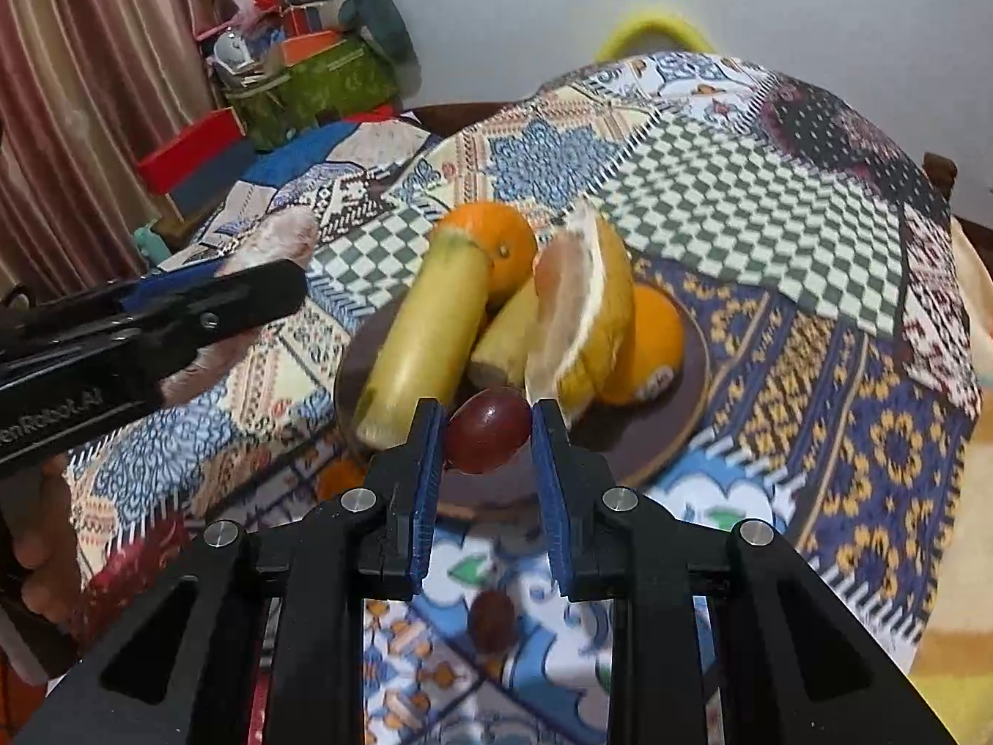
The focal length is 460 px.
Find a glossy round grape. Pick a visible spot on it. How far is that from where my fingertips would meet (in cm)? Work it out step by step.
Where the fingertips would meet: pixel (486, 430), depth ~ 12.9 cm
Glossy round grape: pixel (489, 426), depth ~ 11.6 cm
Ahead = object depth - fingertip depth = 11.6 - 12.9 = -1.3 cm
Right of the fingertips ~ 0.1 cm
Down from the fingertips ~ -0.5 cm
Distance = sqrt(ahead**2 + right**2 + down**2) = sqrt((-1.3)**2 + 0.1**2 + (-0.5)**2) = 1.4 cm
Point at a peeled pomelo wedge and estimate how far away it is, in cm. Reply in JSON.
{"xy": [582, 273], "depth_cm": 17.8}
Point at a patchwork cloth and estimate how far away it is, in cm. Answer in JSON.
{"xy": [766, 204], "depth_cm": 30.6}
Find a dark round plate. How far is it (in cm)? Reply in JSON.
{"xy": [640, 439], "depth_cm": 18.1}
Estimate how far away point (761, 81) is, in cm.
41.1
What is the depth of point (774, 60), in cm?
93.9
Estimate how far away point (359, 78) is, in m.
1.441
